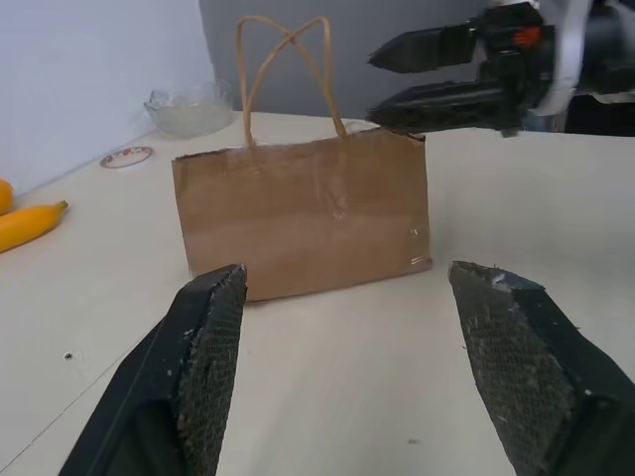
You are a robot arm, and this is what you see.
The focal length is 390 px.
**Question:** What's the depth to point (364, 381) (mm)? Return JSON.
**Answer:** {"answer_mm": 263}

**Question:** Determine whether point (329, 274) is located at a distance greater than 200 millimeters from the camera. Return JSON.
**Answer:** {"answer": true}

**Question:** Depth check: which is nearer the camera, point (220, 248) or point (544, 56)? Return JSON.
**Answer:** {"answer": "point (544, 56)"}

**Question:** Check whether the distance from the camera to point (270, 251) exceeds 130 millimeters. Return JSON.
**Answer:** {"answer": true}

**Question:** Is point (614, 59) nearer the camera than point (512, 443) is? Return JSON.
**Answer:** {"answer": false}

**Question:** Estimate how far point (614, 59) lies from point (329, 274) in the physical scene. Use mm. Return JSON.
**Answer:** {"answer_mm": 228}

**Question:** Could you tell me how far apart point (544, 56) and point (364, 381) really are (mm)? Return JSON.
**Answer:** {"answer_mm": 218}

